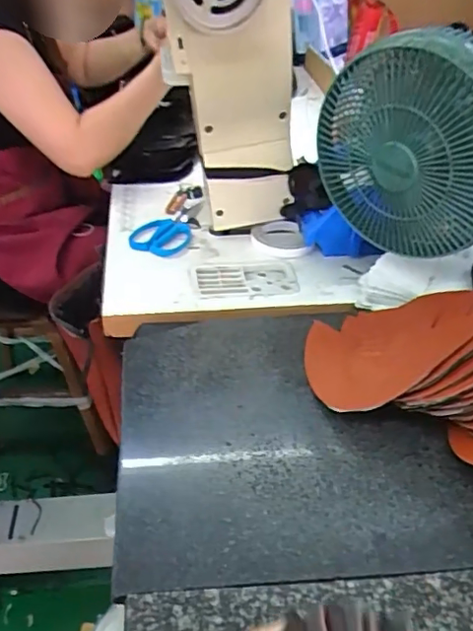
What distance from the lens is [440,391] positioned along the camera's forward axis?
52.5 centimetres

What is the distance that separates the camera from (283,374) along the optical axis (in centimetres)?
62.7

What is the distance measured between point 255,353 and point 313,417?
119 mm

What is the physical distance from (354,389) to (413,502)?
126 mm

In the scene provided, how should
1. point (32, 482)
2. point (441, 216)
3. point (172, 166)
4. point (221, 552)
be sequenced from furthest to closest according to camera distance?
point (32, 482)
point (172, 166)
point (441, 216)
point (221, 552)

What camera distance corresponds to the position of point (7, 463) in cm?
140.9

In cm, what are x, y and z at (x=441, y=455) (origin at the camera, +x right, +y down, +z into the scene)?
(19.9, 13.7, 53.7)

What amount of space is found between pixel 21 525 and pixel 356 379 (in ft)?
2.46

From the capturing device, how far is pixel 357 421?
57.3cm

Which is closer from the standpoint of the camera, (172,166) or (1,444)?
(172,166)

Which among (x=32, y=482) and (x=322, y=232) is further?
(x=32, y=482)

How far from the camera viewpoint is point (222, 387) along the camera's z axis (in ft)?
2.00

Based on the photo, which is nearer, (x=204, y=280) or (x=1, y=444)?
(x=204, y=280)

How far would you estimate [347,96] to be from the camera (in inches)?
26.40

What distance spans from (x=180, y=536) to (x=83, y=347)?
0.43 m

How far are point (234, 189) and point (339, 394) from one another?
407 millimetres

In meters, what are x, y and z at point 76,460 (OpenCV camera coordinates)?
(-0.424, 0.385, 1.425)

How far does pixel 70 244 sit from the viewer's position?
1115mm

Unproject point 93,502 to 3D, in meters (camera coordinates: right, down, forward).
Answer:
(-0.277, 0.361, 1.033)

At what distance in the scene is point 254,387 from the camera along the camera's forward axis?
61.0 cm

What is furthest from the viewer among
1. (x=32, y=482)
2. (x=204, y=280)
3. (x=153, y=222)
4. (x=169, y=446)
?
(x=32, y=482)

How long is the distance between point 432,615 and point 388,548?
0.203 feet

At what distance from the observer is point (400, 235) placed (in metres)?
0.69
